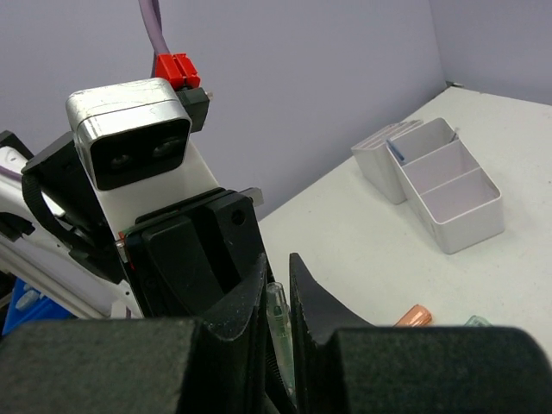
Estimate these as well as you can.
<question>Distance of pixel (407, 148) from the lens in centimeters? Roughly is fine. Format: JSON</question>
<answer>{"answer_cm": 54}</answer>
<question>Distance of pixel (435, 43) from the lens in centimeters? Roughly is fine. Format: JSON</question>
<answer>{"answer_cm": 81}</answer>
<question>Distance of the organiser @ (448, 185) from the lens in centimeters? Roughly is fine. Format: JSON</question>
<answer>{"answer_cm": 48}</answer>
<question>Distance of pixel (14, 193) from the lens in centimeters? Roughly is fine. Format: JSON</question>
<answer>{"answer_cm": 35}</answer>
